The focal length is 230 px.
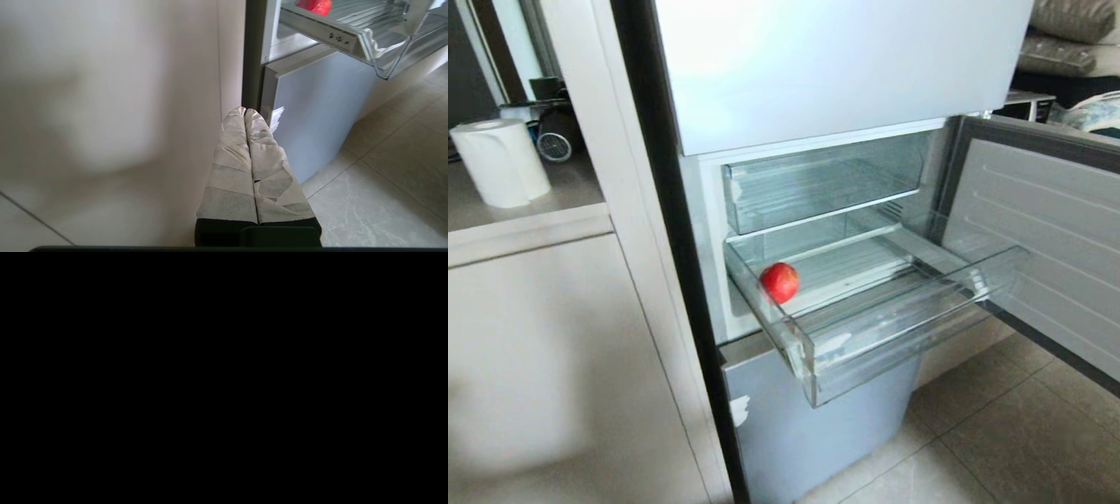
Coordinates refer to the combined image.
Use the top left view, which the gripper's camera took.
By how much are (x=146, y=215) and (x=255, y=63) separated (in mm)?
538

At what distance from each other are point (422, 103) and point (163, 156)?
6.057 ft

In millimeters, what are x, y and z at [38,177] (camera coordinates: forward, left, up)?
(428, 335, -95)

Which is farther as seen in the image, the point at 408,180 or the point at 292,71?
the point at 408,180

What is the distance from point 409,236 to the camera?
0.999 meters

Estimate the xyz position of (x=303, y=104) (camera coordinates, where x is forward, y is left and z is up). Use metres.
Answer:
(0.655, -0.236, 0.064)

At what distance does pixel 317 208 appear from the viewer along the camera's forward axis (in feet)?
3.607

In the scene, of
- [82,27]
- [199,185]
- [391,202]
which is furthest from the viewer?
[391,202]

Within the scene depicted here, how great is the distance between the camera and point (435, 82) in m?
1.708

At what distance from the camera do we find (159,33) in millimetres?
393

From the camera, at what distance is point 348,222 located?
3.427ft

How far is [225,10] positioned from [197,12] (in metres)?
0.059

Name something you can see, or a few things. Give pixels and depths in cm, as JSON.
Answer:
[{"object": "drawer", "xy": [381, 53], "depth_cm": 42.2}]

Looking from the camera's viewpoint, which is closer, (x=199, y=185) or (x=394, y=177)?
(x=199, y=185)

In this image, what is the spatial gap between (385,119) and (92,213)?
1.679 metres

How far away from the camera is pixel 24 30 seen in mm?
297

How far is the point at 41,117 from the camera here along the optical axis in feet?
1.209

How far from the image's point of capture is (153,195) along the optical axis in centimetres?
65.6
